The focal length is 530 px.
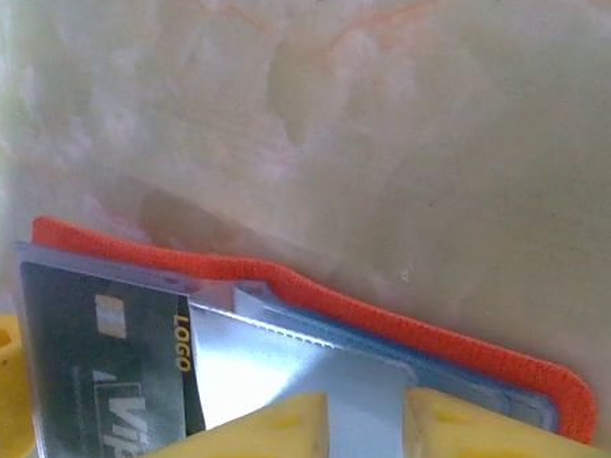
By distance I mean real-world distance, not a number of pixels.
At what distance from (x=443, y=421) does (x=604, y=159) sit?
1.79 inches

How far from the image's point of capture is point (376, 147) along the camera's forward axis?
0.10m

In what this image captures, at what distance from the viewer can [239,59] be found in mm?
116

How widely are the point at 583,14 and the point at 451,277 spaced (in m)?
0.05

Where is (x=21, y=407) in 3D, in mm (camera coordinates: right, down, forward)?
(-87, 55, 173)

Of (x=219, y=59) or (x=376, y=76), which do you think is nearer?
(x=376, y=76)

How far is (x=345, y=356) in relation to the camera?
3.85 inches

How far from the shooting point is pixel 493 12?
7.9 centimetres

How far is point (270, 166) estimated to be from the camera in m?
0.12

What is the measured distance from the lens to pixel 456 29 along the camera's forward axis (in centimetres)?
8.4

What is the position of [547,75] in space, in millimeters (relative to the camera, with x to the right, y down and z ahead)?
(37, -23, 76)

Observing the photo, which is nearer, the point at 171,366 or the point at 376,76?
the point at 376,76

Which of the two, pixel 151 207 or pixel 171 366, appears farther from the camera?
pixel 151 207

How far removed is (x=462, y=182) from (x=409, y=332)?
30 mm

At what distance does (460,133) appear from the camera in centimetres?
8.8

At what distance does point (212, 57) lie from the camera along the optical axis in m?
0.12

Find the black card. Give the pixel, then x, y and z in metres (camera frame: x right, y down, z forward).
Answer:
[109,358], at (-0.047, 0.031, 0.133)
